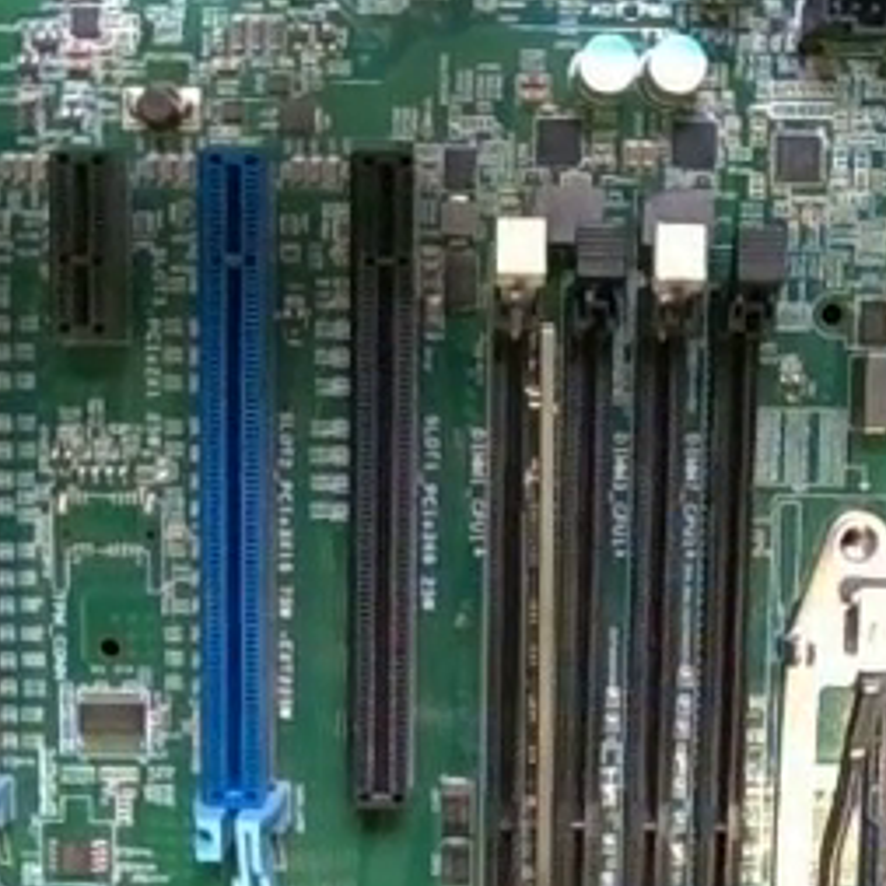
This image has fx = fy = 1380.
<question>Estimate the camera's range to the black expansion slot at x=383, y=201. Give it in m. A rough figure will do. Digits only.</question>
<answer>0.19</answer>
